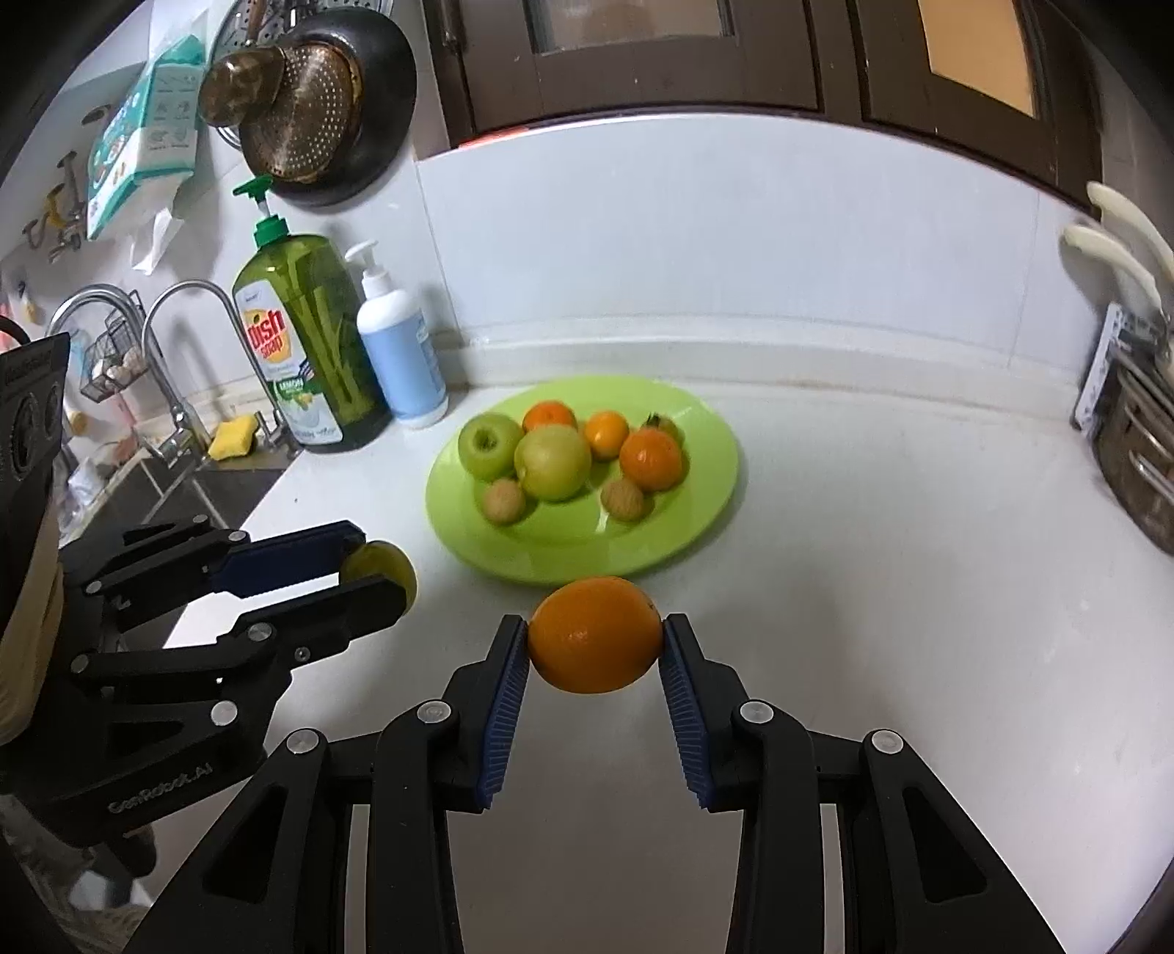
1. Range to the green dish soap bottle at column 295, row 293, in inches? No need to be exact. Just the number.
12
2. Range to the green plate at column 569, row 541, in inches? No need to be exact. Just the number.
11
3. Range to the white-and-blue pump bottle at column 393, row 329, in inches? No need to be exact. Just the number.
13
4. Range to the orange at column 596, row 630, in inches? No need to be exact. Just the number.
4
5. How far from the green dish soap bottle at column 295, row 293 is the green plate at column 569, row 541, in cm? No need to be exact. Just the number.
31
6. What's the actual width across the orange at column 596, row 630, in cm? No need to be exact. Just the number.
3
